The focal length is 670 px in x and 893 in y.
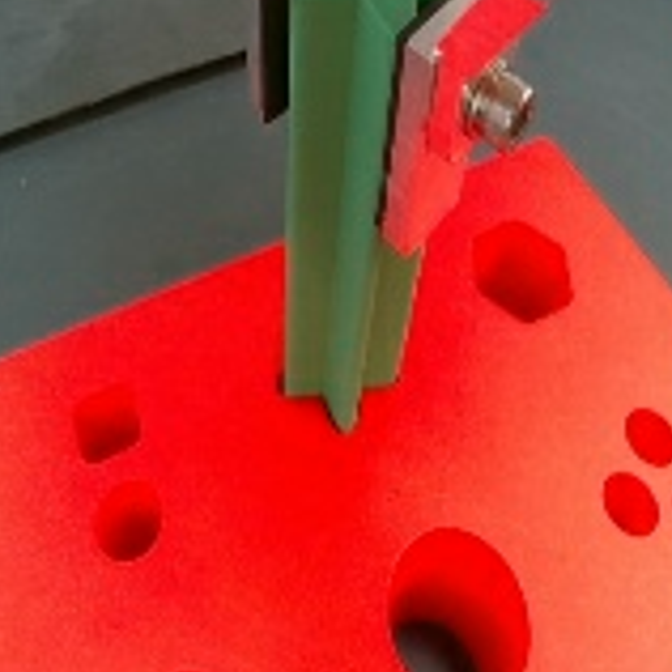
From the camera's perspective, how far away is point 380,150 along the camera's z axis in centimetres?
12.9

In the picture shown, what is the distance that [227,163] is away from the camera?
321mm

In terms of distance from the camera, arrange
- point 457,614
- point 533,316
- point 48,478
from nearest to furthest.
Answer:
point 48,478, point 457,614, point 533,316

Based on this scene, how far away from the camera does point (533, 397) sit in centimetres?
20.3

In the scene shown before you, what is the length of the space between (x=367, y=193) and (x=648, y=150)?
0.260 meters

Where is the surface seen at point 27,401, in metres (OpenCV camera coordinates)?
(-0.090, 0.014, 0.191)

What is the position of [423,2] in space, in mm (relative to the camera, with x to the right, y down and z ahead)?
(16, -47, 123)

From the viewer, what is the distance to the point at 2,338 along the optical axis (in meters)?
0.263

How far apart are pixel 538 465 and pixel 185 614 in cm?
10.1

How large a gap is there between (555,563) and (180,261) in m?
0.179

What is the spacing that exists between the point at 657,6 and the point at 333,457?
0.352 meters

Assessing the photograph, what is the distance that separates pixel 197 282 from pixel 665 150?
25.6 centimetres

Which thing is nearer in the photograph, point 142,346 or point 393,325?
point 393,325

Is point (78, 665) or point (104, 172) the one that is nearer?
point (78, 665)

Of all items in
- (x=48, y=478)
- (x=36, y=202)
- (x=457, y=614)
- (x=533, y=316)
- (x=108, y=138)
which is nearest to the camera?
(x=48, y=478)

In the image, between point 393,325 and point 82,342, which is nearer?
point 393,325

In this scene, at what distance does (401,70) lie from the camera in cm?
11.8

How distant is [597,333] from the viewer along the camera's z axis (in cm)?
21.6

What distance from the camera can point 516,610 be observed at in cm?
17.8

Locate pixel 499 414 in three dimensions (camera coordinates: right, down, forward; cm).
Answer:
(4.8, 1.7, 20.0)

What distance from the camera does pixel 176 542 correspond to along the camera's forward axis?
174 mm

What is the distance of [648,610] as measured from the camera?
0.571 ft

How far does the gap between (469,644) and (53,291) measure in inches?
7.61
